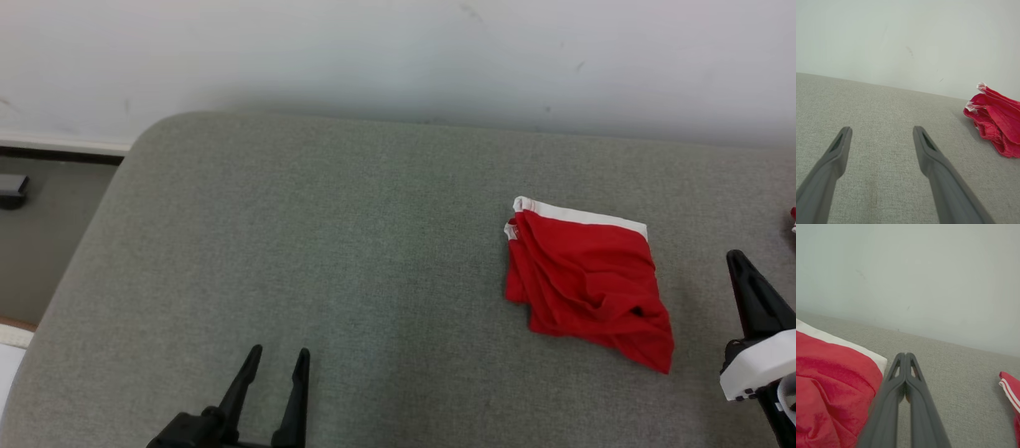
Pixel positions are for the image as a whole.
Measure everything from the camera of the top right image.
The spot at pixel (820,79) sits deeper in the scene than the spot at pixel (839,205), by 21.4cm.
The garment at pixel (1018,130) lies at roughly 27.4cm from the camera.
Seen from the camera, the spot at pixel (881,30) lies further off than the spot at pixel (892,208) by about 32.7cm.
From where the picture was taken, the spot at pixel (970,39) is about 56.9cm away.
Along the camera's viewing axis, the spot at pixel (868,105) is 29.7cm out.
